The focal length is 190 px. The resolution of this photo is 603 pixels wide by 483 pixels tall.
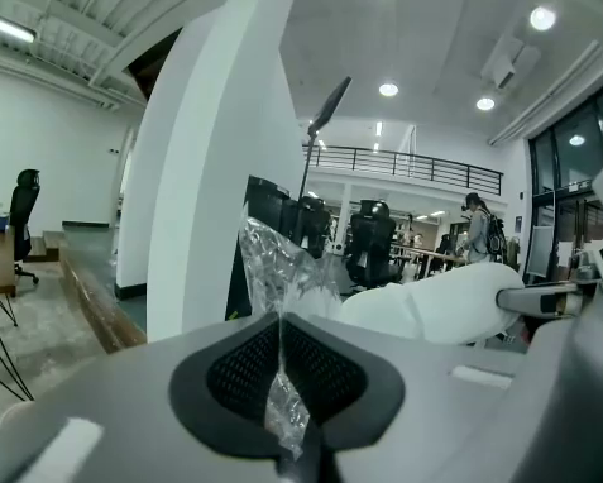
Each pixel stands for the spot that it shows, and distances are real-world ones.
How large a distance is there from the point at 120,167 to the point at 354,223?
13.318 feet

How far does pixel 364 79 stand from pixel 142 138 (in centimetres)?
606.3

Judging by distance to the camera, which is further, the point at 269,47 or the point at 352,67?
the point at 352,67

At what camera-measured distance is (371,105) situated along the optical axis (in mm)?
5197

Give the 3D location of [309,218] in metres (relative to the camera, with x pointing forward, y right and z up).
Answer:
(2.336, 0.096, 0.287)

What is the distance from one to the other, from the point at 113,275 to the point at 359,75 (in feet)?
22.506

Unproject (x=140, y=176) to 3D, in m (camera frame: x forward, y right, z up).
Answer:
(0.970, -1.078, 0.421)

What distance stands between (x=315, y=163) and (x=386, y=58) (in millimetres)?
3832

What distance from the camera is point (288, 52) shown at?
3794 millimetres

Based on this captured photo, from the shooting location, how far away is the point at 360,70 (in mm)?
4063

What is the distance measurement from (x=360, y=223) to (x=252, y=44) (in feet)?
5.588

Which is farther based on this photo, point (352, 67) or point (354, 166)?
point (354, 166)

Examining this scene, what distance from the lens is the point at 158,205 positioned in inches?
20.24

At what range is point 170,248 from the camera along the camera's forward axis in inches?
19.60

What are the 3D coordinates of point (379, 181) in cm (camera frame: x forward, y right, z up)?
(551.0, 243.1, 179.0)

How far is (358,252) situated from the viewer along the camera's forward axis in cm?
195.9

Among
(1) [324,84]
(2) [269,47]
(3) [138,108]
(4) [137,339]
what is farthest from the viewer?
(1) [324,84]

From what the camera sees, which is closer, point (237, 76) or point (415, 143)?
point (237, 76)

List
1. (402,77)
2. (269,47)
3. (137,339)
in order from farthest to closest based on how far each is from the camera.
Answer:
(402,77) > (137,339) > (269,47)

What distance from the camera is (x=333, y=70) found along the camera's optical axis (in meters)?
4.262

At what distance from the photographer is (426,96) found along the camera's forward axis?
4.251 meters

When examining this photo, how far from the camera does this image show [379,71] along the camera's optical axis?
3940mm

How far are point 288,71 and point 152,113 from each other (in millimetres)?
5702
